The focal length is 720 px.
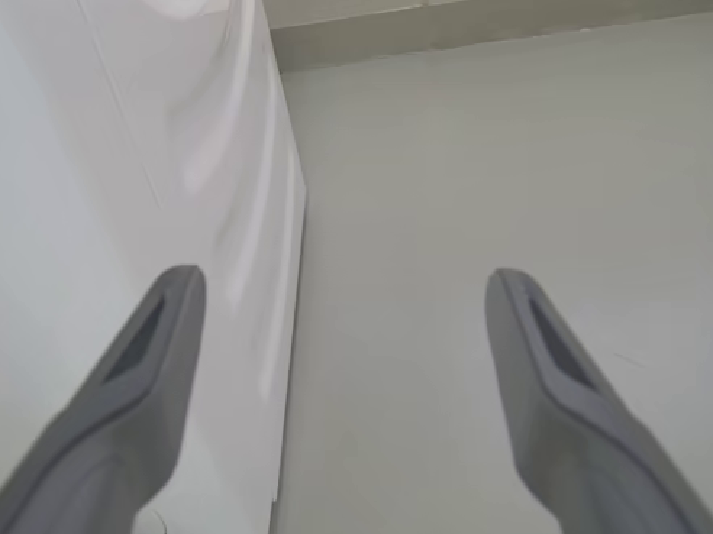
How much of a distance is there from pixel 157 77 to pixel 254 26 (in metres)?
0.293

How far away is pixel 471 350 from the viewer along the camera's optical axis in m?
0.630

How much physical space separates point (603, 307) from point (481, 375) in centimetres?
13.2

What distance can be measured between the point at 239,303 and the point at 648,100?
2.079 feet

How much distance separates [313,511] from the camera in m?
0.537

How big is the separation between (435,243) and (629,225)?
0.192m

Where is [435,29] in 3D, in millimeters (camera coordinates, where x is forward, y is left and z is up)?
(1056, -115, 357)

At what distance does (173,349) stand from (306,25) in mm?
1042

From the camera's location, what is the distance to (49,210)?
28.8cm

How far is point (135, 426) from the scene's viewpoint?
8.0cm

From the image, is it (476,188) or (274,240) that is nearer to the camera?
(274,240)

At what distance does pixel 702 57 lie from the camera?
3.061ft

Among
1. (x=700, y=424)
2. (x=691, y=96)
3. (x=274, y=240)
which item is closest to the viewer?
(x=700, y=424)

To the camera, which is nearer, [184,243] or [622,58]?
[184,243]

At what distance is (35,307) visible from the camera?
32.5 cm

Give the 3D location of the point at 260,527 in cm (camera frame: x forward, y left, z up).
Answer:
(47.6, 6.5, -17.2)

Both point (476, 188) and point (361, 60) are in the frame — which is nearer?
point (476, 188)

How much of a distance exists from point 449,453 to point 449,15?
71.3cm

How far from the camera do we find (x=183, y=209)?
38.6 centimetres

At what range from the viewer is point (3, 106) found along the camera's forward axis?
255 millimetres

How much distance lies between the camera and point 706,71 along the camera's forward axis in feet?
2.968

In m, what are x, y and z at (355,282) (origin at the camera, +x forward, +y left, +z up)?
(0.714, 0.003, -0.015)

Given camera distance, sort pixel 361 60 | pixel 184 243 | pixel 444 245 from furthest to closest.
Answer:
pixel 361 60 → pixel 444 245 → pixel 184 243
